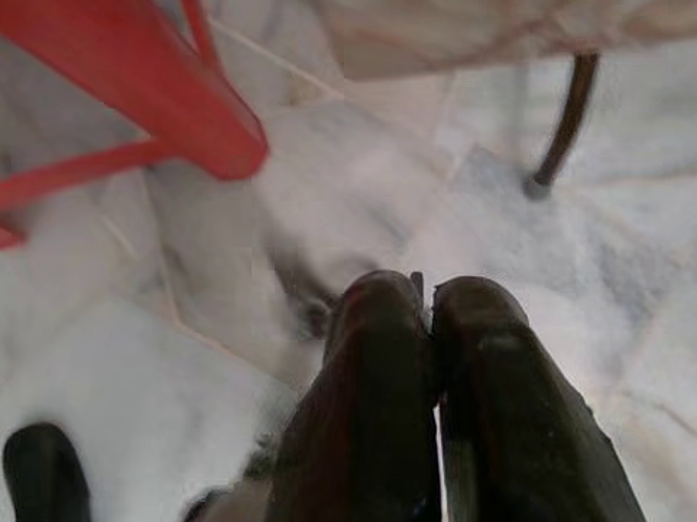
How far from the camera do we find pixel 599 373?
628 millimetres

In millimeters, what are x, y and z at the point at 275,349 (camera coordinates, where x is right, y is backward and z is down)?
(-81, -646, 96)

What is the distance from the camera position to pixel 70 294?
0.661 m

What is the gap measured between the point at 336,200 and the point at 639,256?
0.347m

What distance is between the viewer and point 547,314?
2.079ft

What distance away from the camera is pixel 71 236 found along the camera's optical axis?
66.6cm

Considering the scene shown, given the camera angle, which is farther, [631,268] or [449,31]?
[631,268]

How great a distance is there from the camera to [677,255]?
630mm

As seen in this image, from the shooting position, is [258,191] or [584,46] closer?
[584,46]

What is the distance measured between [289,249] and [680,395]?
0.465 meters

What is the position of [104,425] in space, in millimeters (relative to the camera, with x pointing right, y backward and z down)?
(-266, -650, 179)

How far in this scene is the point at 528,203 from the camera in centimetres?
64.1

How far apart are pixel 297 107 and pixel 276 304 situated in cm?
22.2

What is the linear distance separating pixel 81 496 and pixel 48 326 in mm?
187

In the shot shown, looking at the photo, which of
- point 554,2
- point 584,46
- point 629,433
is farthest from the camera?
point 629,433

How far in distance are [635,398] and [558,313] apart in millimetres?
128

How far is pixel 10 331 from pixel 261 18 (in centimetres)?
44.7

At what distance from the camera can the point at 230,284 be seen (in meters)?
0.653

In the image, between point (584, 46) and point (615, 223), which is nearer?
point (584, 46)

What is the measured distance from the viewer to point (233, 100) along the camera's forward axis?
572 millimetres

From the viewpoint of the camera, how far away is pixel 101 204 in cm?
66.6

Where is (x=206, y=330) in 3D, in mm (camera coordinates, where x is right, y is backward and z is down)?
(-157, -651, 76)

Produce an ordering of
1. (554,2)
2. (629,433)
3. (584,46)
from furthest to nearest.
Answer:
(629,433)
(584,46)
(554,2)
